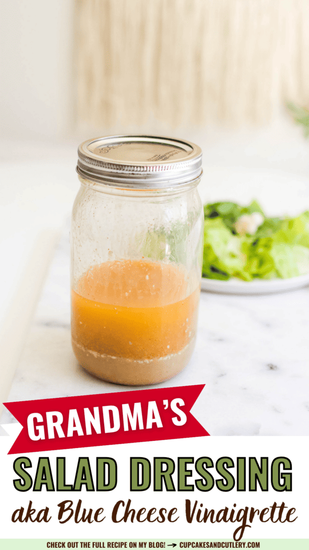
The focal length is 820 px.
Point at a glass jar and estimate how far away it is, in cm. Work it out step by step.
Pixel: (137, 257)
Edge pixels: (132, 384), (141, 136)
Span in the image = √((141 − 132)² + (384 − 136)²) = 248 px
Actual span ≈ 18.2 cm
Depth = focal length × actual span ÷ span in the image = 820 × 18.2 ÷ 248 = 60.2 cm
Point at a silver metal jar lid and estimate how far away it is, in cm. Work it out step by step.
Pixel: (139, 160)
Edge pixels: (79, 159), (200, 163)
Span in the image = √((200 − 79)² + (163 − 159)²) = 121 px
Actual span ≈ 8.6 cm
Depth = focal length × actual span ÷ span in the image = 820 × 8.6 ÷ 121 = 58.3 cm
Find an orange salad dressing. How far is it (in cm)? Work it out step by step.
Pixel: (133, 320)
Edge pixels: (73, 345), (198, 294)
Span in the image = √((198 − 73)² + (345 − 294)²) = 135 px
Actual span ≈ 9.9 cm
Depth = focal length × actual span ÷ span in the image = 820 × 9.9 ÷ 135 = 60.1 cm
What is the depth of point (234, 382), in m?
0.636
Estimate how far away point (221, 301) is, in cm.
77.7
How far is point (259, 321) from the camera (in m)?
0.735
